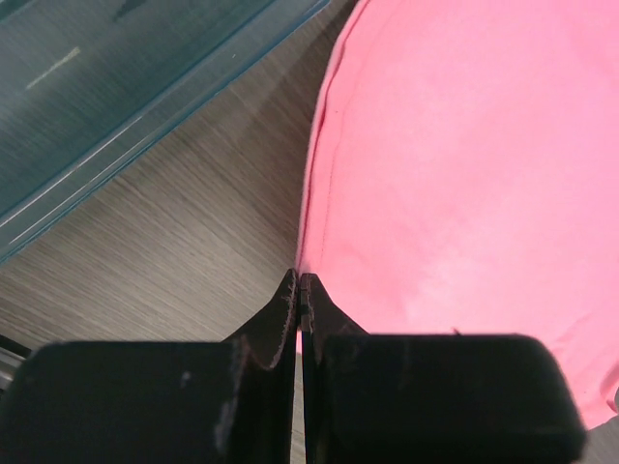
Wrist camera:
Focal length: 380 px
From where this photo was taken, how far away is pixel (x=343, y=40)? 8.9 inches
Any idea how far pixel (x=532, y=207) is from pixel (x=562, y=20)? 5.8 inches
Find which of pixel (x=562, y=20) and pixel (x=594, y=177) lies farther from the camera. pixel (x=594, y=177)
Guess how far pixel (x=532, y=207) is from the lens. 13.3 inches
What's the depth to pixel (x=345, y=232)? 10.9 inches
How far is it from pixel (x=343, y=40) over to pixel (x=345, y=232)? 5.0 inches
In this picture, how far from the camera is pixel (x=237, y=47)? 8.4 inches
